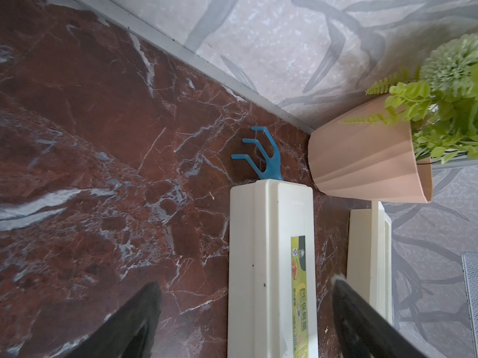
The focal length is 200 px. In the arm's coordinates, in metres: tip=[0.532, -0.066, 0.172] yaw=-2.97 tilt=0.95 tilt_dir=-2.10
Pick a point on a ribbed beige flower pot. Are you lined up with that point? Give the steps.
Ribbed beige flower pot: pixel (360, 157)
Spot straight below the gripper: (144, 253)
Gap right in the picture ≈ 0.299 m
Gap up in the picture ≈ 0.132 m
Picture right, in the arm's axes = (cos(yaw), sin(yaw)) = (cos(-2.97), sin(-2.97)) = (-0.985, -0.171)
Picture up, in the arm's axes = (-sin(yaw), cos(yaw)) = (0.171, -0.985)
Move = gap right * picture right + gap up * picture up = 0.299 * (-0.985, -0.171) + 0.132 * (0.171, -0.985) = (-0.272, -0.181) m
New position = tip + move = (0.532, -0.066) + (-0.272, -0.181) = (0.260, -0.247) m
Distance to move = sqrt((-0.272)^2 + (-0.181)^2) = 0.327 m
Lined up (within 0.02 m)? 0.327 >= 0.02, so no
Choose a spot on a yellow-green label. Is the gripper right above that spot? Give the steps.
Yellow-green label: pixel (298, 240)
Spot straight below the gripper: (144, 253)
Gap right in the picture ≈ 0.146 m
Gap up in the picture ≈ 0.009 m
Picture right, in the arm's axes = (cos(yaw), sin(yaw)) = (cos(-2.97), sin(-2.97)) = (-0.985, -0.171)
Picture up, in the arm's axes = (-sin(yaw), cos(yaw)) = (0.171, -0.985)
Move = gap right * picture right + gap up * picture up = 0.146 * (-0.985, -0.171) + 0.009 * (0.171, -0.985) = (-0.142, -0.034) m
New position = tip + move = (0.532, -0.066) + (-0.142, -0.034) = (0.390, -0.100) m
Distance to move = sqrt((-0.142)^2 + (-0.034)^2) = 0.146 m
Lined up (within 0.02 m)? 0.146 >= 0.02, so no
